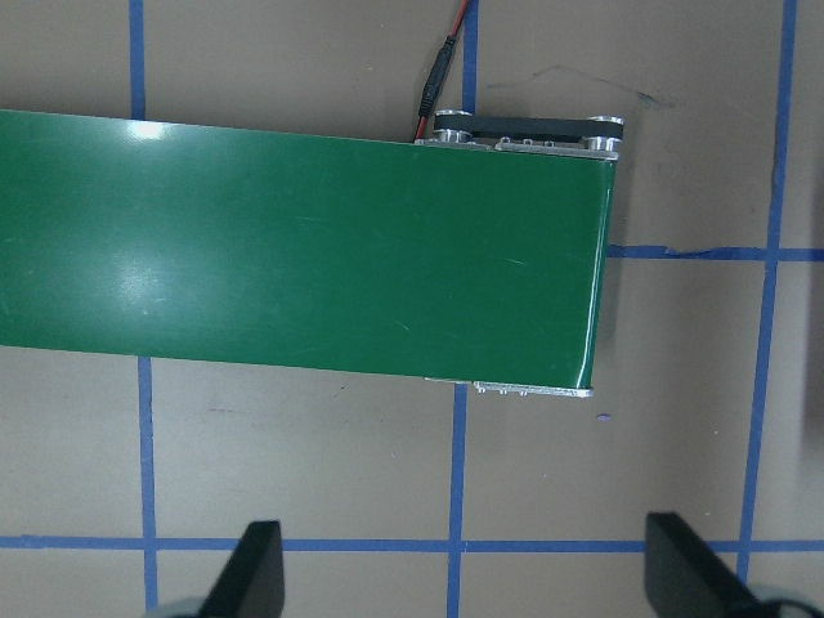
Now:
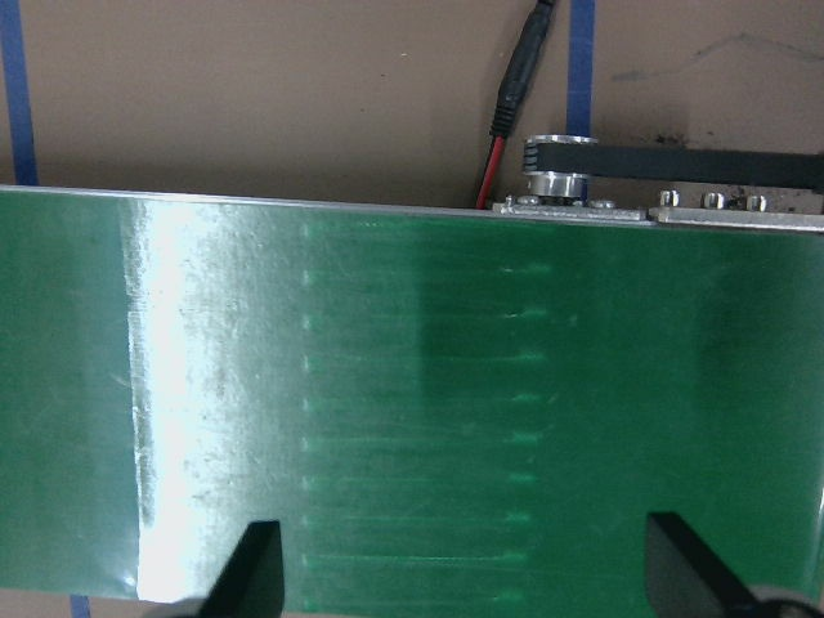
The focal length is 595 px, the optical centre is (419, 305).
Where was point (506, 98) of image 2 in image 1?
[427, 94]
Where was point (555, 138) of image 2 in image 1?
[450, 112]
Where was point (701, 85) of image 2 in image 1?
[536, 92]
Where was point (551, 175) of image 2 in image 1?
[448, 131]
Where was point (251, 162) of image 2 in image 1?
[278, 125]
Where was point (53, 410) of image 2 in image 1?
[167, 245]
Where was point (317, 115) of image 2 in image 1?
[318, 99]
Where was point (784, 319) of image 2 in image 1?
[561, 203]
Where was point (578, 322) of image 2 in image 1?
[456, 201]
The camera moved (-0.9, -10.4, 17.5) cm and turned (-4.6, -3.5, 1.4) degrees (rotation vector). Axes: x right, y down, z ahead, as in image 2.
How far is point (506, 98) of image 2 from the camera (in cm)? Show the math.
Match in image 1: (427, 94)
Lens distortion: small
Corrected for the turn = (427, 94) rotated by (4.6, 3.5, -1.4) degrees = (458, 37)
Shift in y = 37 - 98 = -61 px
Pixels from centre = 37 - 305 = -268 px
Depth = (focal length * move down - pixels from centre * move ahead) / shift = (595 * (-10.4) - (-268) * 17.5) / (-61) = (-6188 - (-4690)) / (-61) = -1498 / (-61) = 24.6 cm
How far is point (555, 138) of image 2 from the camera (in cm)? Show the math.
Match in image 1: (450, 112)
Lens distortion: small
Corrected for the turn = (450, 112) rotated by (4.6, 3.5, -1.4) degrees = (483, 55)
Shift in y = 55 - 138 = -83 px
Pixels from centre = 55 - 305 = -250 px
Depth = (focal length * move down - pixels from centre * move ahead) / shift = (595 * (-10.4) - (-250) * 17.5) / (-83) = (-6188 - (-4375)) / (-83) = -1813 / (-83) = 21.8 cm
